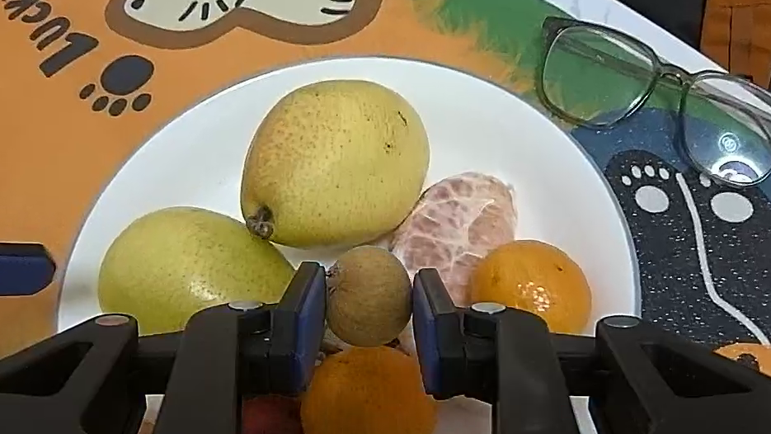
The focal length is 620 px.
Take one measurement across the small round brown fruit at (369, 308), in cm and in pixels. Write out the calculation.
Actual size: about 2.5 cm
Edge pixels: (369, 246), (369, 347)
Apparent size = 347 - 246 = 101 px
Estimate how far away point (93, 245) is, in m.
0.22
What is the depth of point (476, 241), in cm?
21.9
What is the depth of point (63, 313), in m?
0.20
